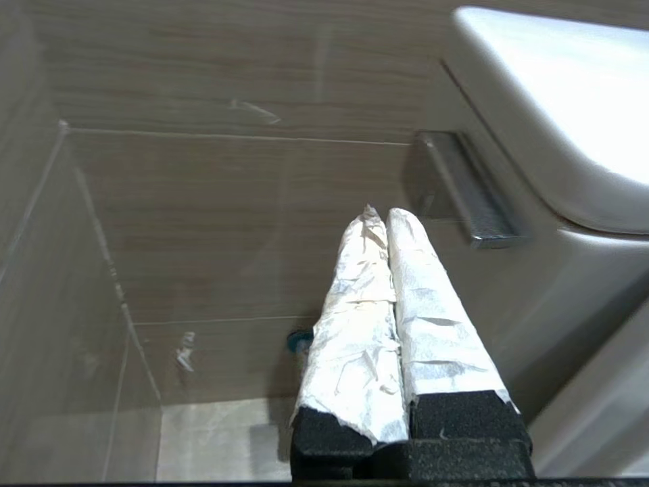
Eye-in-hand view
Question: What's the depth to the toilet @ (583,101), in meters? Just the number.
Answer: 0.186

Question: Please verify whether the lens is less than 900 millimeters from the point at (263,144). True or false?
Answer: true

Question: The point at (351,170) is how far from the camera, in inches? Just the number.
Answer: 18.2

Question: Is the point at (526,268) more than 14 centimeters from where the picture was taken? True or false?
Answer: true

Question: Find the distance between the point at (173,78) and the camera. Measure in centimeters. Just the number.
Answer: 36.2

